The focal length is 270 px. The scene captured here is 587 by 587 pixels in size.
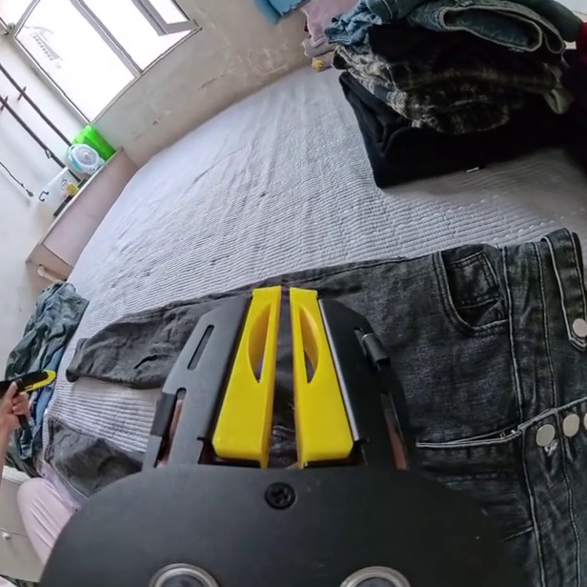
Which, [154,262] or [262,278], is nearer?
[262,278]

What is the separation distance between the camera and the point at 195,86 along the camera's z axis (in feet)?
4.966

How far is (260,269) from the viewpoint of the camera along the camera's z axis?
0.443 m

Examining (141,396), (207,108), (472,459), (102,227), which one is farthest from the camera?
(207,108)

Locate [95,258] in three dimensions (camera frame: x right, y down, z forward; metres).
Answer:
(-0.939, -0.161, 1.057)

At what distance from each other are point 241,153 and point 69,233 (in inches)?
55.57

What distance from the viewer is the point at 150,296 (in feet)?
1.909

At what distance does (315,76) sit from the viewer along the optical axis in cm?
107.2

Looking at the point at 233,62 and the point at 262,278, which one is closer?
the point at 262,278

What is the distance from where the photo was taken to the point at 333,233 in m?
0.405

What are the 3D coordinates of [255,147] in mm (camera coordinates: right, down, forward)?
(-125, -488, 809)

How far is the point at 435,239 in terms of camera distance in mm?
311

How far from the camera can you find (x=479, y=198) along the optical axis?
0.306 m

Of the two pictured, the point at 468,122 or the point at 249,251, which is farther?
the point at 249,251

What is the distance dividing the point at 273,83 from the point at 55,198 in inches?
69.38

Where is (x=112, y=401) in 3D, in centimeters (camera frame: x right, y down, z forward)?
(-34.8, 21.1, 42.3)

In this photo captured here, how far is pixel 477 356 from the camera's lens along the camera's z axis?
0.658 feet

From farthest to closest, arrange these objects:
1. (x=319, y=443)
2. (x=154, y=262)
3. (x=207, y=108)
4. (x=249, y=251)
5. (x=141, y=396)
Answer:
(x=207, y=108) → (x=154, y=262) → (x=249, y=251) → (x=141, y=396) → (x=319, y=443)

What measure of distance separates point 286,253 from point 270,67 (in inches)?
68.97

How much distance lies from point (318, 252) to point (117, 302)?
0.609 m

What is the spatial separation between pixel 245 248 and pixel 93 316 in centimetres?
60.5

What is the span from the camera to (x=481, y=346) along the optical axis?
20.3cm

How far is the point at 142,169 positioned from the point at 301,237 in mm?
1996
